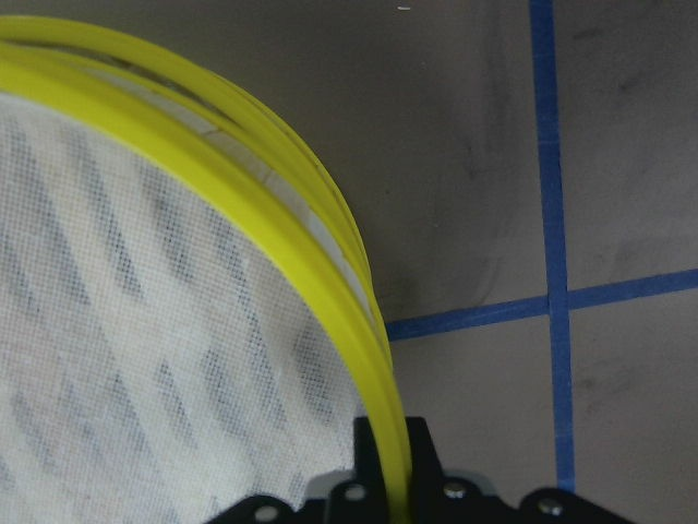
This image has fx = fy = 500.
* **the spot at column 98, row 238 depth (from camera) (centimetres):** 14.6
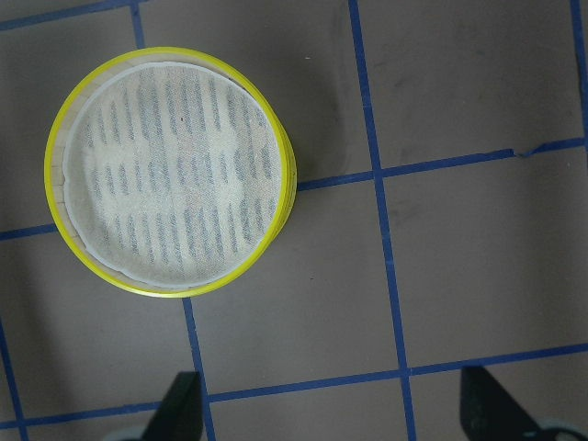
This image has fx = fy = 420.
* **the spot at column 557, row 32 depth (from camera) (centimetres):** 45.9
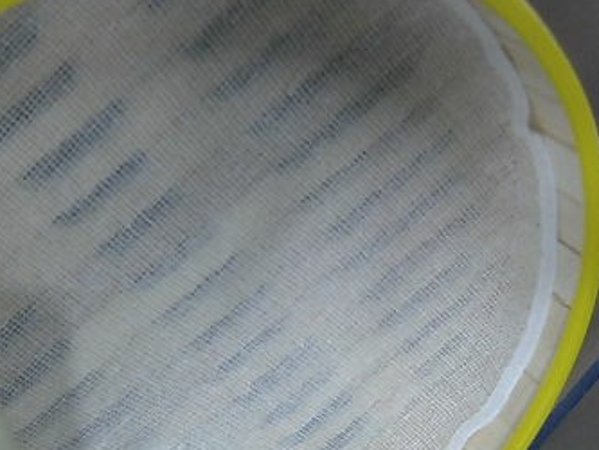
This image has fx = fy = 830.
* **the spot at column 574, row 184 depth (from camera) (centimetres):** 23.5
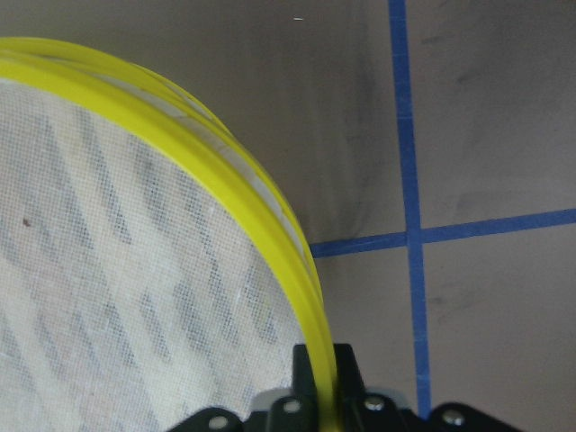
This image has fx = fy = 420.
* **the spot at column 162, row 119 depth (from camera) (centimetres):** 10.7
